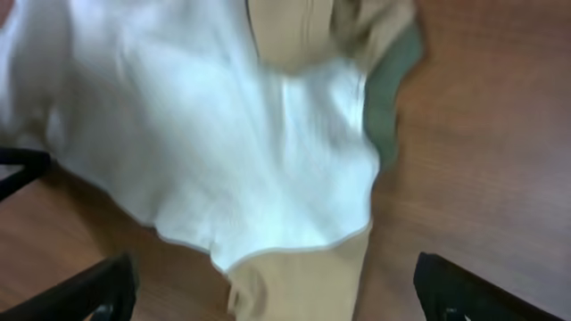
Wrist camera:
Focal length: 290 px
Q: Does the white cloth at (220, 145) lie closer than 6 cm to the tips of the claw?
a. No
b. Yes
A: a
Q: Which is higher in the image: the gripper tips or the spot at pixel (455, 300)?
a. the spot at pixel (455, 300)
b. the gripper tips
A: b
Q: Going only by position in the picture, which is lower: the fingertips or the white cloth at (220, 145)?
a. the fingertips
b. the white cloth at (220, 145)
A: a
